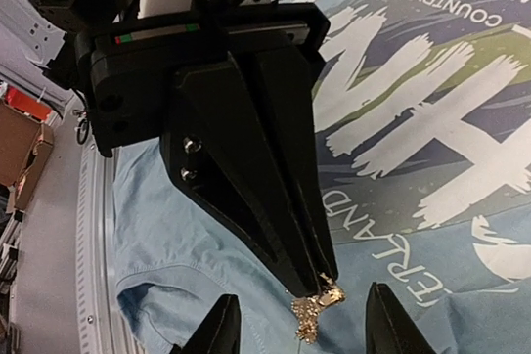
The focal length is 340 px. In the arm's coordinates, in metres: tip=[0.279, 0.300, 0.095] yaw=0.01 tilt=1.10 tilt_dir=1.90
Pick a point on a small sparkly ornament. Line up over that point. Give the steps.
Small sparkly ornament: at (306, 307)
Going straight down, the gripper lands at: (313, 310)
Error right in the picture ≈ -0.006 m
Error up in the picture ≈ 0.001 m
Picture right, in the arm's axes = (cos(yaw), sin(yaw)) = (cos(0.01), sin(0.01)) = (1.000, 0.010)
Picture up, in the arm's axes = (-sin(yaw), cos(yaw)) = (-0.010, 1.000)
Move = error right × picture right + error up × picture up = -0.006 × (1.000, 0.010) + 0.001 × (-0.010, 1.000) = (-0.006, 0.001) m
Target = tip + move = (0.279, 0.300) + (-0.006, 0.001) = (0.273, 0.301) m
Distance to move = √((-0.006)² + 0.001²) = 0.006 m
Lined up already (within 0.02 m)? 0.006 < 0.02, so yes
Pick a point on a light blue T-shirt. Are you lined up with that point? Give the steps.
Light blue T-shirt: at (463, 99)
Going straight down, the gripper lands at: (313, 310)
Error right in the picture ≈ 0.068 m
Error up in the picture ≈ 0.107 m
Picture right, in the arm's axes = (cos(yaw), sin(yaw)) = (cos(0.01), sin(0.01)) = (1.000, 0.010)
Picture up, in the arm's axes = (-sin(yaw), cos(yaw)) = (-0.010, 1.000)
Move = error right × picture right + error up × picture up = 0.068 × (1.000, 0.010) + 0.107 × (-0.010, 1.000) = (0.067, 0.108) m
Target = tip + move = (0.279, 0.300) + (0.067, 0.108) = (0.346, 0.408) m
Distance to move = √(0.067² + 0.108²) = 0.127 m
Lined up (within 0.02 m)? 0.127 ≥ 0.02, so no
